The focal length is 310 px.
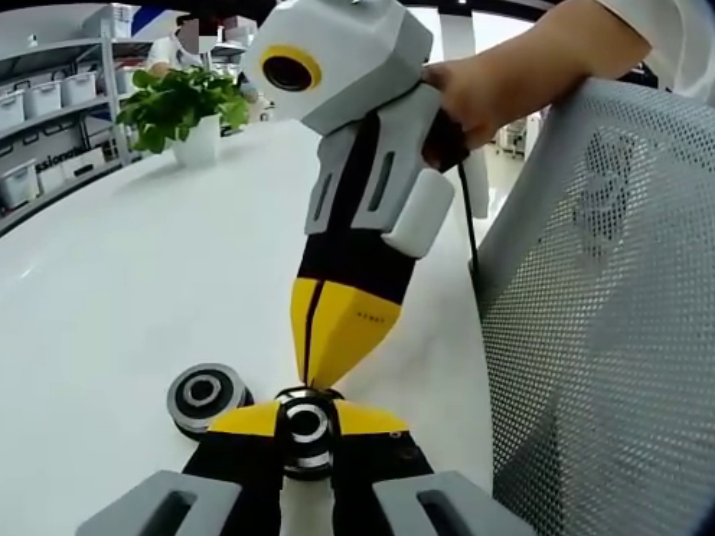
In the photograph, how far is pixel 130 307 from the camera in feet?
0.686

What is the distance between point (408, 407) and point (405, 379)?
0.018m

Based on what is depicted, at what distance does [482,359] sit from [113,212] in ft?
2.074

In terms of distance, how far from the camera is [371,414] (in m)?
0.097

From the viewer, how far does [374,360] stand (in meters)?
0.172

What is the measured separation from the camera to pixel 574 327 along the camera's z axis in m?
0.147

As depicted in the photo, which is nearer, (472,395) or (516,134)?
(472,395)

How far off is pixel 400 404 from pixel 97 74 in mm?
2973

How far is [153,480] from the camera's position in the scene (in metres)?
0.046

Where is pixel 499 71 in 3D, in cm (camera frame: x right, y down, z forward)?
(9.9, -12.8, 15.6)

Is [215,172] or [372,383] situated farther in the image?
[215,172]

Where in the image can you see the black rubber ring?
[307, 467]

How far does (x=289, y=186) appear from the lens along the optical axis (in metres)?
0.456

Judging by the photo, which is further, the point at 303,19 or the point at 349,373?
the point at 349,373

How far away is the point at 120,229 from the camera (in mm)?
363

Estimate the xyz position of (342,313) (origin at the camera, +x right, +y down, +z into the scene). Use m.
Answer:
(-0.006, 0.018, 0.121)

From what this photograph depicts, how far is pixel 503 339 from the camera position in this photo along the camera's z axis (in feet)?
0.631

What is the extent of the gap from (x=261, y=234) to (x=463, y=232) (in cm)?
21.6

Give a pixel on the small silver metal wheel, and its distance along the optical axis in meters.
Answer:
(307, 430), 0.118 meters
